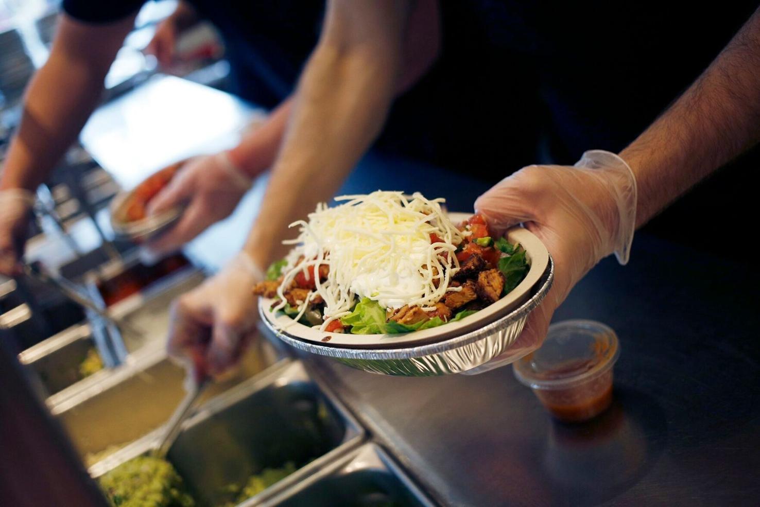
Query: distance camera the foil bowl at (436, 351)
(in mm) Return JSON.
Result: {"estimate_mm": 566}
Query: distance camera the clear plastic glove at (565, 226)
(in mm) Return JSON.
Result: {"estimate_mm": 652}
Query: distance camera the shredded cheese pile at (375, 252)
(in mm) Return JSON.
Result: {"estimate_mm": 608}
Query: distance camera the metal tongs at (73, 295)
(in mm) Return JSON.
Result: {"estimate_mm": 1082}
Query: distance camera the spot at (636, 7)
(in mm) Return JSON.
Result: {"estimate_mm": 803}
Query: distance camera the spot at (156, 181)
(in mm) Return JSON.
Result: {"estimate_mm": 1200}
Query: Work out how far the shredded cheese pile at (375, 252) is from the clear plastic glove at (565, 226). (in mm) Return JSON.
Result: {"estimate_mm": 133}
